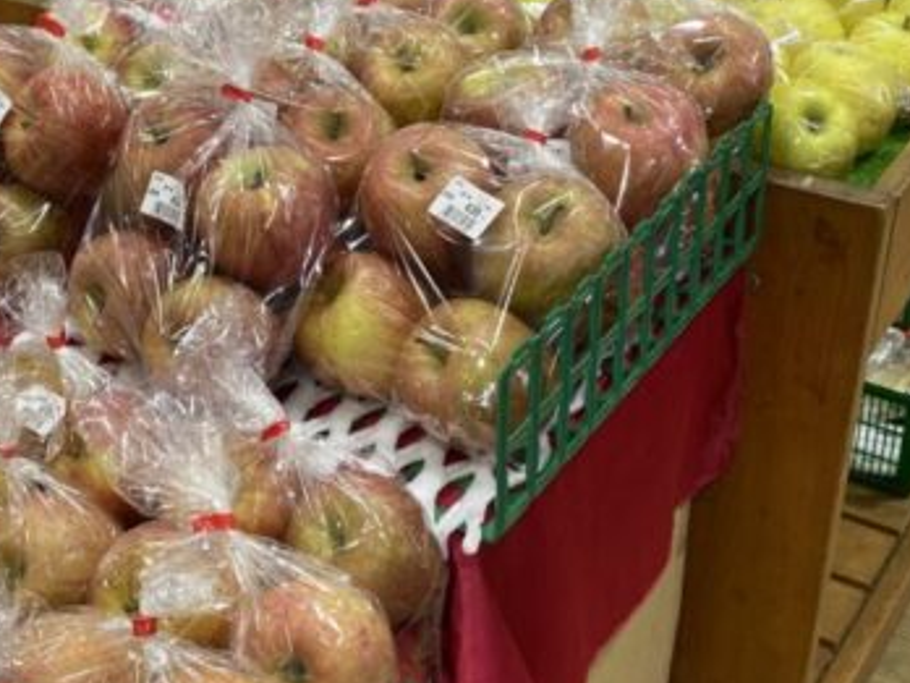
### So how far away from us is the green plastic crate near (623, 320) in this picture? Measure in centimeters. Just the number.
129

